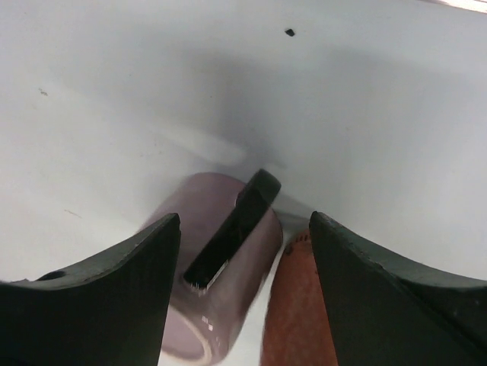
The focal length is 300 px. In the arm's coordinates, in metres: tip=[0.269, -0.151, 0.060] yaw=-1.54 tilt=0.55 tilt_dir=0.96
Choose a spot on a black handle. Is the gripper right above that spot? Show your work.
Black handle: pixel (229, 252)
Going straight down, the gripper lands at: (244, 218)
Gap right in the picture ≈ 0.003 m
Gap up in the picture ≈ -0.004 m
Picture right, in the arm's axes = (cos(yaw), sin(yaw)) = (cos(-1.54), sin(-1.54)) = (0.031, -1.000)
Picture up, in the arm's axes = (-sin(yaw), cos(yaw)) = (1.000, 0.031)
Move = gap right × picture right + gap up × picture up = 0.003 × (0.031, -1.000) + (-0.004) × (1.000, 0.031) = (-0.004, -0.003) m
Target = tip + move = (0.269, -0.151) + (-0.004, -0.003) = (0.265, -0.154) m
Length of the move = √((-0.004)² + (-0.003)²) = 0.005 m
Lined up (within 0.02 m)? 0.005 < 0.02, so yes
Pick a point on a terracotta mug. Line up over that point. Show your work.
Terracotta mug: pixel (293, 321)
Going straight down, the gripper lands at: (244, 218)
Gap right in the picture ≈ 0.035 m
Gap up in the picture ≈ -0.043 m
Picture right, in the arm's axes = (cos(yaw), sin(yaw)) = (cos(-1.54), sin(-1.54)) = (0.031, -1.000)
Picture up, in the arm's axes = (-sin(yaw), cos(yaw)) = (1.000, 0.031)
Move = gap right × picture right + gap up × picture up = 0.035 × (0.031, -1.000) + (-0.043) × (1.000, 0.031) = (-0.042, -0.036) m
Target = tip + move = (0.269, -0.151) + (-0.042, -0.036) = (0.227, -0.187) m
Length of the move = √((-0.042)² + (-0.036)²) = 0.055 m
Lined up to begin with (within 0.02 m)? 0.055 ≥ 0.02, so no
